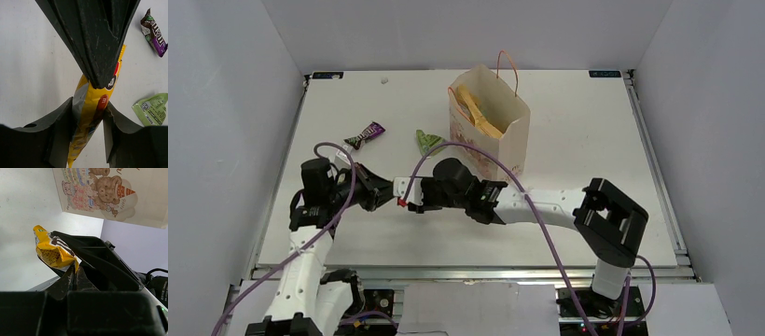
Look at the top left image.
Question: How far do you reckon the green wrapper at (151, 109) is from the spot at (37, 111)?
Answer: ~25.2 cm

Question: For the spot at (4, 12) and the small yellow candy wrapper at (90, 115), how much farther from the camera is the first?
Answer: ~12.3 cm

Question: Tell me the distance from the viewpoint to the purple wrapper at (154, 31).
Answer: ~33.8 cm

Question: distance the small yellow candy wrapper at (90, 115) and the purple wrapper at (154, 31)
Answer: ~32.6 cm

